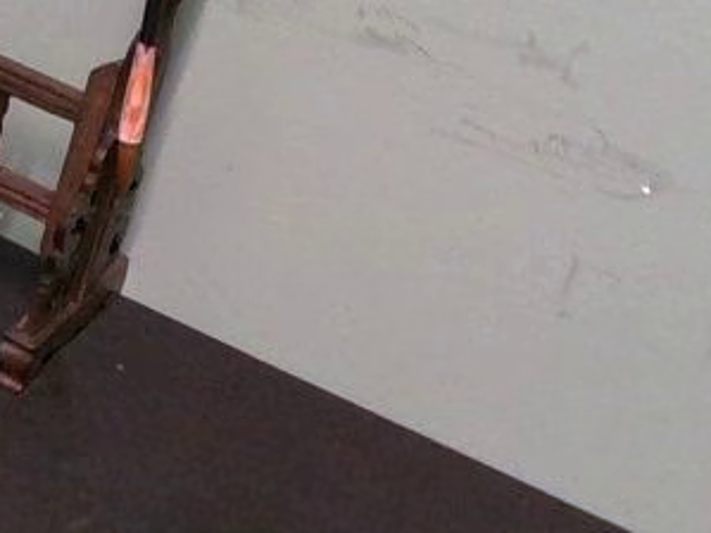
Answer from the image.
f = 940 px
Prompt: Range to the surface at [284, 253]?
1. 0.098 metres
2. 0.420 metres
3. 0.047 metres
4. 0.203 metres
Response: 2. 0.420 metres

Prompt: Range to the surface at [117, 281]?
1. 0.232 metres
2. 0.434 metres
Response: 2. 0.434 metres

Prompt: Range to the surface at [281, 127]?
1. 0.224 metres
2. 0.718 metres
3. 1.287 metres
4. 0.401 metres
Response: 4. 0.401 metres

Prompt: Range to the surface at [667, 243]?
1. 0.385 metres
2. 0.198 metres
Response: 1. 0.385 metres

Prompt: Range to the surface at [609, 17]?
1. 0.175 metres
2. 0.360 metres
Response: 2. 0.360 metres

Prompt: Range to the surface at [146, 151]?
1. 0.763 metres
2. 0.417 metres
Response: 2. 0.417 metres

